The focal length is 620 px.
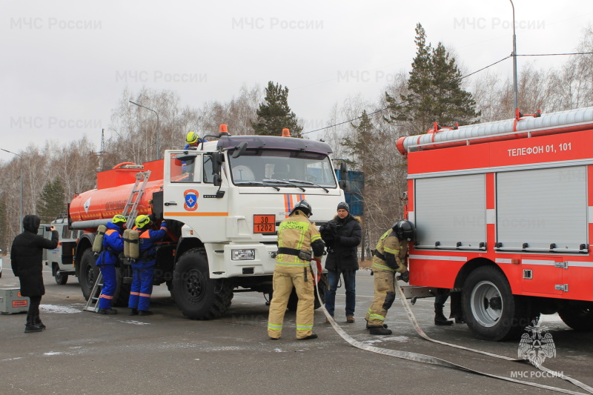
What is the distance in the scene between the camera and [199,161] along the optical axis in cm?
1007

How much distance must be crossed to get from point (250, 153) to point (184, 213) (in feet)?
4.69

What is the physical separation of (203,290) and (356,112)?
42910 mm

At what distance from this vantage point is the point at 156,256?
1108 cm

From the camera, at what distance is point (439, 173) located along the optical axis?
8383 millimetres

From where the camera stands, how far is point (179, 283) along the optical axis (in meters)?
10.4

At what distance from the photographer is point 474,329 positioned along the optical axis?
796 centimetres

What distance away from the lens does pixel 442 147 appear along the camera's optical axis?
27.9ft

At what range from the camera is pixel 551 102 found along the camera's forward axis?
4247 cm

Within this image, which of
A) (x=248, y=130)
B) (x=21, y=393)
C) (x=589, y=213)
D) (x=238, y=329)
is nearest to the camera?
(x=21, y=393)

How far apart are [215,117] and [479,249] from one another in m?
49.3

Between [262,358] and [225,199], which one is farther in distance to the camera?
[225,199]

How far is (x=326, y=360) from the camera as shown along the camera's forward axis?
6.76m

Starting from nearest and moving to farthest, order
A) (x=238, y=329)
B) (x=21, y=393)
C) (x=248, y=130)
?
1. (x=21, y=393)
2. (x=238, y=329)
3. (x=248, y=130)

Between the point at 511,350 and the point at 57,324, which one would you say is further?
the point at 57,324

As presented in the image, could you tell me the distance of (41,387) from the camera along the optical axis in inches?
227

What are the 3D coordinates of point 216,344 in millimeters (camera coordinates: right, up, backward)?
(-1021, -1873, -7852)

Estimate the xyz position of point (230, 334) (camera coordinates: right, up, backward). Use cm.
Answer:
(-93, -193, -871)

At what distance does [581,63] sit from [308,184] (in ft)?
111

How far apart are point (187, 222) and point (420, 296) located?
3.78m

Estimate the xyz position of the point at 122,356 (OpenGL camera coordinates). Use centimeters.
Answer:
(-201, -184, -715)

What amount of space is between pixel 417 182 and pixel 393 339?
2.22 metres

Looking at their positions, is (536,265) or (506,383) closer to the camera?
(506,383)
